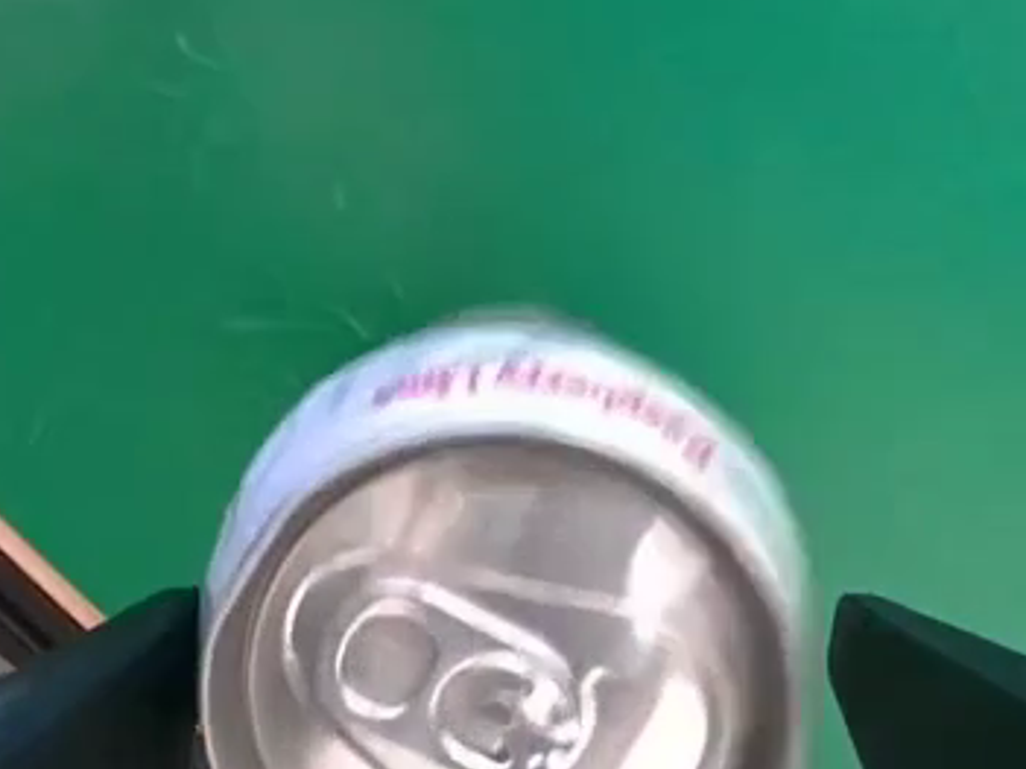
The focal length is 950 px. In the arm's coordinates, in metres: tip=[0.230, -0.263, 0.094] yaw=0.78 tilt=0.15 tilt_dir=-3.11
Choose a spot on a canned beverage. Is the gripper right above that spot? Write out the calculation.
Canned beverage: at (501, 679)
Spot straight below the gripper: (522, 632)
Gap right in the image ≈ -0.002 m
Gap up in the image ≈ 0.004 m
Image right, in the arm's axes = (cos(yaw), sin(yaw)) = (cos(0.78), sin(0.78)) = (0.711, 0.703)
Image up, in the arm's axes = (-sin(yaw), cos(yaw)) = (-0.703, 0.711)
Move = gap right × image right + gap up × image up = -0.002 × (0.711, 0.703) + 0.004 × (-0.703, 0.711) = (-0.004, 0.001) m
Goal = tip + move = (0.230, -0.263) + (-0.004, 0.001) = (0.226, -0.262) m
Distance to move = √((-0.004)² + 0.001²) = 0.004 m
Lined up (within 0.02 m)? 0.004 < 0.02, so yes
